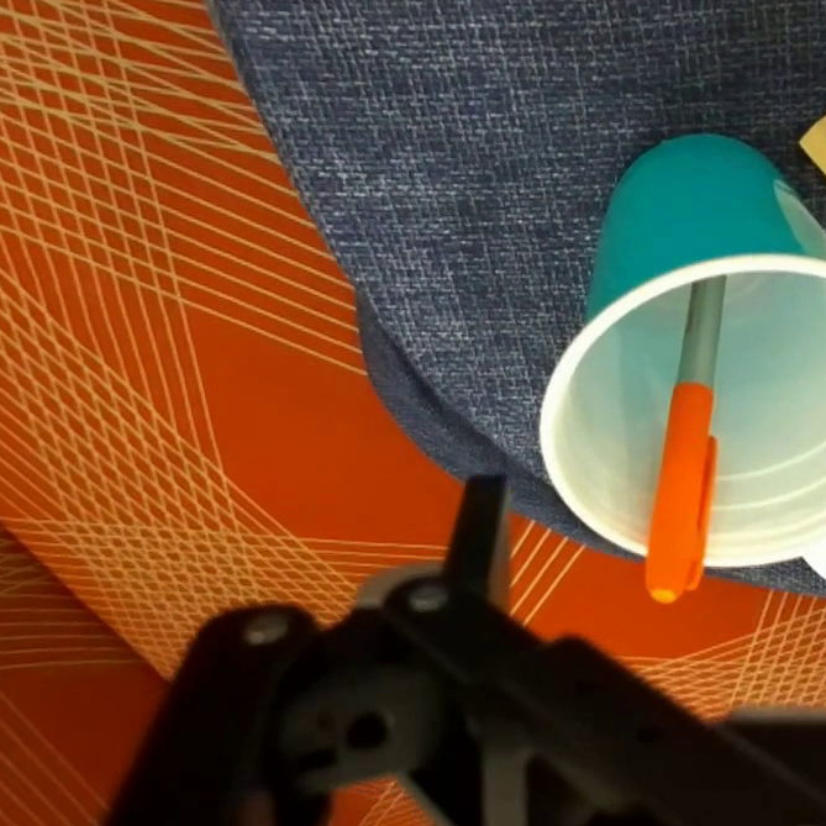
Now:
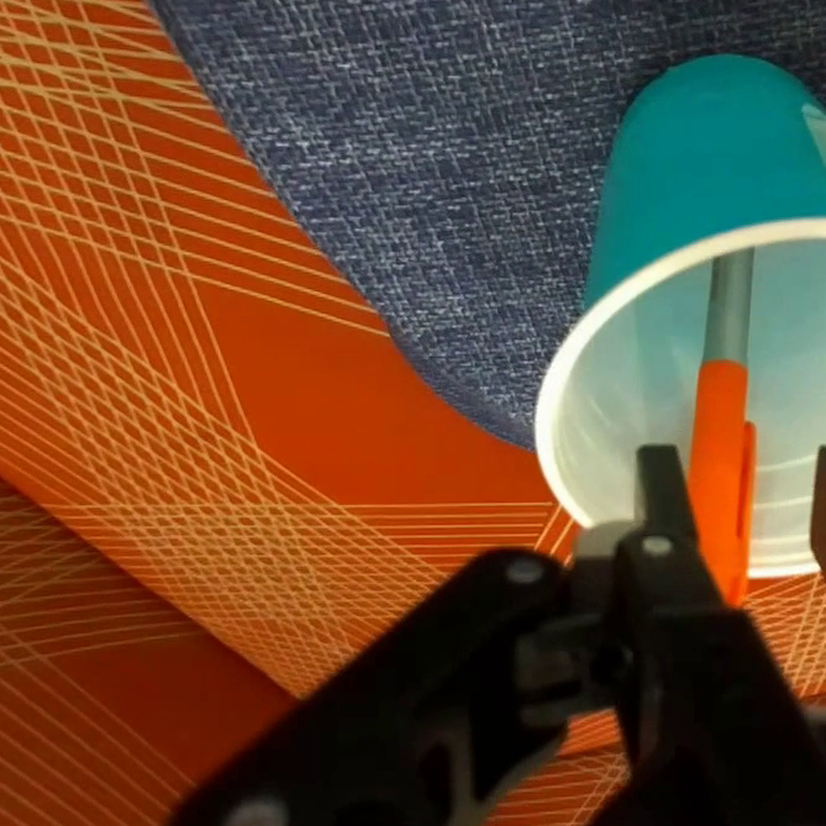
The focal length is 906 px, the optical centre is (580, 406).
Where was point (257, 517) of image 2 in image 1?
[213, 545]
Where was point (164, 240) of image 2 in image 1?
[161, 264]
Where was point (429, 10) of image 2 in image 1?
[467, 73]
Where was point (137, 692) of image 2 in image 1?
[70, 714]
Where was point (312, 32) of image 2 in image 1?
[366, 82]
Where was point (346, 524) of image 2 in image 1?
[300, 557]
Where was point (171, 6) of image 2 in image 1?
[247, 49]
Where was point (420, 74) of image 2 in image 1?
[452, 126]
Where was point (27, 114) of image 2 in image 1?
[48, 135]
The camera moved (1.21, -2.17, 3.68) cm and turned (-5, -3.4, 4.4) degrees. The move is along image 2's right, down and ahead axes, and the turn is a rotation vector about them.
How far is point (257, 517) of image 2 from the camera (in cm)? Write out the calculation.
In image 1: (213, 545)
Lens distortion: small
Without the rotation = (213, 545) rotated by (5, 3.4, -4.4) degrees = (286, 488)
Shift in x = 286 - 257 = 29 px
Pixels from centre = 286 - 580 = -294 px
Depth = (focal length * move right - pixels from centre * move ahead) / shift = (906 * 1.21 - (-294) * 3.68) / 29 = (1096.26 - (-1081.92)) / 29 = 2178.18 / 29 = 75.1 cm
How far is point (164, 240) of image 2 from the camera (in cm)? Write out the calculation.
In image 1: (161, 264)
Lens distortion: small
Without the rotation = (161, 264) rotated by (5, 3.4, -4.4) degrees = (206, 217)
Shift in x = 206 - 164 = 42 px
Pixels from centre = 206 - 580 = -374 px
Depth = (focal length * move right - pixels from centre * move ahead) / shift = (906 * 1.21 - (-374) * 3.68) / 42 = (1096.26 - (-1376.32)) / 42 = 2472.58 / 42 = 58.9 cm
